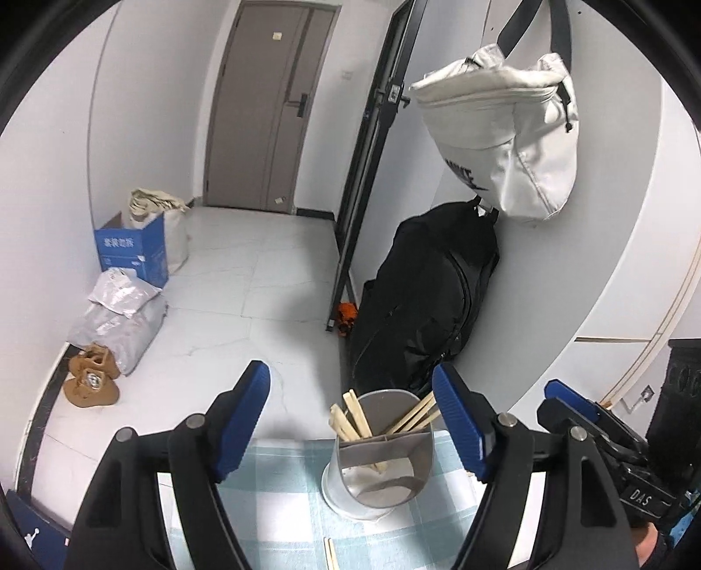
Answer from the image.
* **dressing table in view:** no
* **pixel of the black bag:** (430,298)
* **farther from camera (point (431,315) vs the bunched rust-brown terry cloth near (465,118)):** bunched rust-brown terry cloth not found
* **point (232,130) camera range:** 1746 millimetres
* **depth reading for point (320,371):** 1000 millimetres
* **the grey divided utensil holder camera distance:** 269 millimetres
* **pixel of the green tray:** not in this picture
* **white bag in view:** yes
